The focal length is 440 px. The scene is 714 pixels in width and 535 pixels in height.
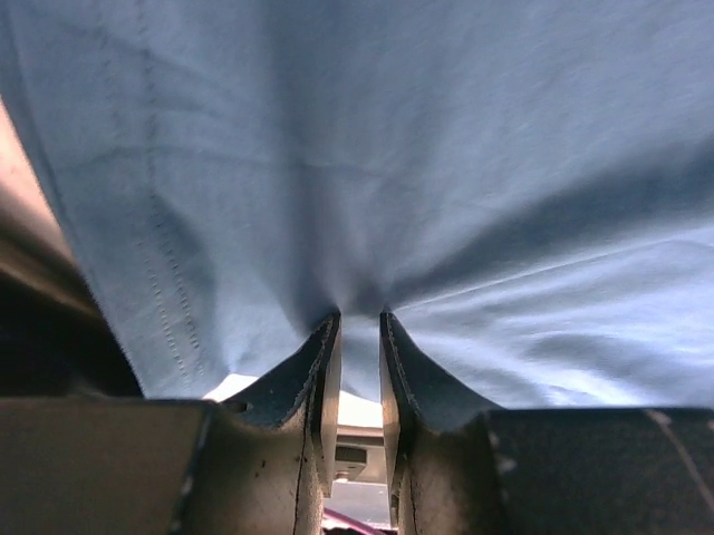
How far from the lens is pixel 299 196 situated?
107 millimetres

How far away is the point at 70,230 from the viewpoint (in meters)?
0.11

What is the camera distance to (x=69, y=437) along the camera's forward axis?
0.03 m

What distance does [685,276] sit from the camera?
0.12 metres

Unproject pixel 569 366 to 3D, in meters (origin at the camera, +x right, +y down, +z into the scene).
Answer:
(0.081, 0.038, 0.170)

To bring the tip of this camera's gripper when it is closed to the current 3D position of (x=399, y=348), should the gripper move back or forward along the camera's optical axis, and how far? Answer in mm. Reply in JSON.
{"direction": "back", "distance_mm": 41}

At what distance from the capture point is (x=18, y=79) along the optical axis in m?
0.08

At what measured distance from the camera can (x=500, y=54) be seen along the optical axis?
77 mm

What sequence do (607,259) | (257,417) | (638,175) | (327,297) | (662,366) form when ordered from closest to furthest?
(257,417), (638,175), (607,259), (327,297), (662,366)

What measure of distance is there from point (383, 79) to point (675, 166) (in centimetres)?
6.5

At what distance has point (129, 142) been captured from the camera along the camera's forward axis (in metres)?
0.10

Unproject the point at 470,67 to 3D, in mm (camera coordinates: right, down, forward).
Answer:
(20, -37, 79)

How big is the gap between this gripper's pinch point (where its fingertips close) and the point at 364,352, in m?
0.02

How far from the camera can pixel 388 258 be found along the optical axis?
122 millimetres

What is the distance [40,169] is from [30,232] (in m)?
0.03

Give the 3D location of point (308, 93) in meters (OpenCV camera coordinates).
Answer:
(-0.011, -0.034, 0.085)

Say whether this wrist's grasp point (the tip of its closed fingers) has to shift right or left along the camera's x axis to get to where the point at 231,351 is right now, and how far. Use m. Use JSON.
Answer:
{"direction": "left", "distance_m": 0.048}

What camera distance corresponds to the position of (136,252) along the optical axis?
117 mm

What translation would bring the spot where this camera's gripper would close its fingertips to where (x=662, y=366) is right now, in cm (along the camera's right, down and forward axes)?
(11.8, 1.9, 1.9)

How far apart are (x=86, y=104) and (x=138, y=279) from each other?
0.05 meters

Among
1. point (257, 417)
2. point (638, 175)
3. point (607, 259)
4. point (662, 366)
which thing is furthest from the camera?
point (662, 366)

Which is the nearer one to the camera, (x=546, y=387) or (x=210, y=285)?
(x=210, y=285)

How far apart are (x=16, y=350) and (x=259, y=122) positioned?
8.5 cm

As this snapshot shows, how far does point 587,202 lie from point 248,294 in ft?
0.33

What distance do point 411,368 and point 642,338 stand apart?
104 mm

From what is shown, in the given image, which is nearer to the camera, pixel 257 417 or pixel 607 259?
pixel 257 417

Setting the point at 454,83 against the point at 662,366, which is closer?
the point at 454,83
